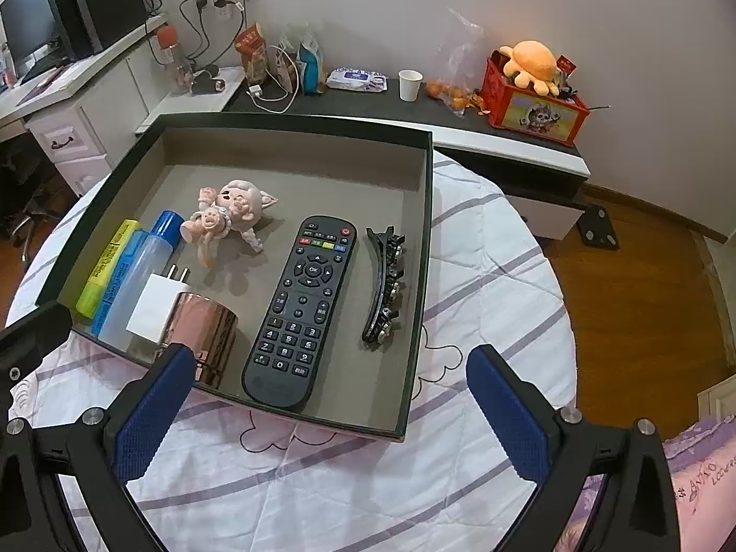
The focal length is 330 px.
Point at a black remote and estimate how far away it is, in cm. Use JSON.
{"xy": [280, 371], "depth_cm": 19.0}
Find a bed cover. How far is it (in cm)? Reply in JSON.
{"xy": [324, 504], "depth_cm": 16.0}
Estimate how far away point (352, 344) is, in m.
0.217
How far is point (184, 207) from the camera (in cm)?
29.1
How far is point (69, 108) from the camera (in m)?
0.597
